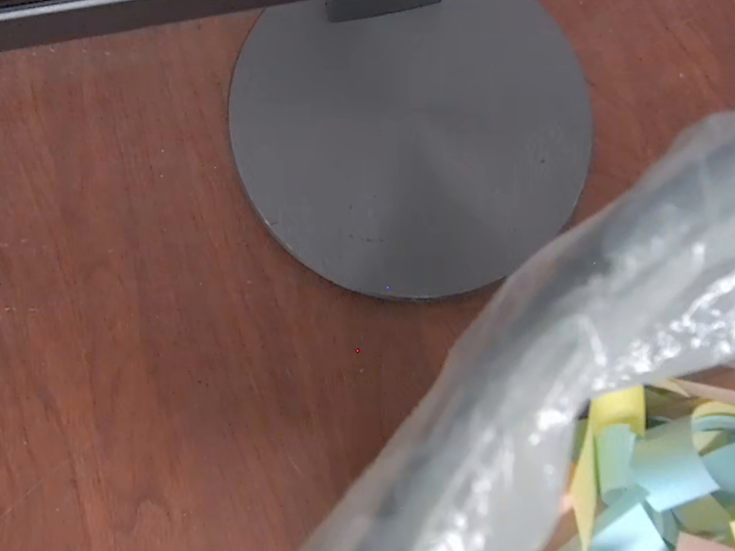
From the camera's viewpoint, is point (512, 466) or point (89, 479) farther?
point (89, 479)

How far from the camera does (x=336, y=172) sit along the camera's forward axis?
1.116 ft

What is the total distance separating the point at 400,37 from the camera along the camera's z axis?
1.174 ft

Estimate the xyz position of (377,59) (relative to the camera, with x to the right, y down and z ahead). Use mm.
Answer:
(4, -108, 355)

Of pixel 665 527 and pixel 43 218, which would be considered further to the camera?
pixel 43 218

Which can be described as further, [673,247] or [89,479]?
[89,479]

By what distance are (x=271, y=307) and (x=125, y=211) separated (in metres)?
0.089

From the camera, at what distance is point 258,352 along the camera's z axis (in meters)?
0.328

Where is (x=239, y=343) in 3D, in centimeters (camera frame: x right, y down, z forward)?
(-6.4, 3.1, 32.8)

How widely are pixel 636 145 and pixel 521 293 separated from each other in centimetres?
29.8

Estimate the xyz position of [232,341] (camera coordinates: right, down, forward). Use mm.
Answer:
(-68, 30, 328)

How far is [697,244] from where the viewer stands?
0.327 feet

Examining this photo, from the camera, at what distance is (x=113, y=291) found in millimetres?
328

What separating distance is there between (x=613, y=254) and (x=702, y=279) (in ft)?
0.055

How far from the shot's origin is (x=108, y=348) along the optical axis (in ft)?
1.057

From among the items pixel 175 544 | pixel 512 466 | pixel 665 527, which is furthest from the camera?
pixel 175 544

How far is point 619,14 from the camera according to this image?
0.385 meters

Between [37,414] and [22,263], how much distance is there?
71mm

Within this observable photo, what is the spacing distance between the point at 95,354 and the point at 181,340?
1.64 inches

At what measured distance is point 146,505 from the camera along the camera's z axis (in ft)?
1.014

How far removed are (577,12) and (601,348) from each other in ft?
1.092

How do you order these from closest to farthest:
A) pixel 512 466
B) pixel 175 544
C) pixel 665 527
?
pixel 512 466 → pixel 665 527 → pixel 175 544

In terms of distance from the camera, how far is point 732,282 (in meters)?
0.108
